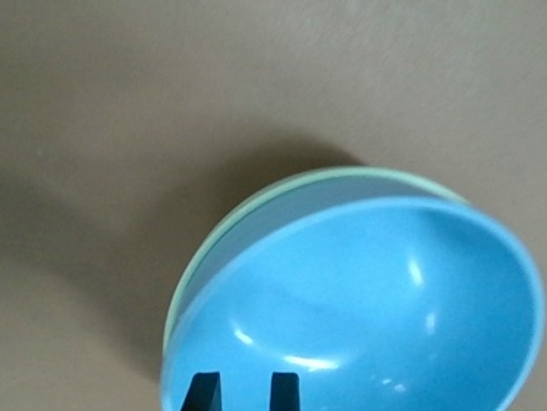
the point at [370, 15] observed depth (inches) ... 9.0
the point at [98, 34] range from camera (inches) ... 8.4
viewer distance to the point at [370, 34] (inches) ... 9.1
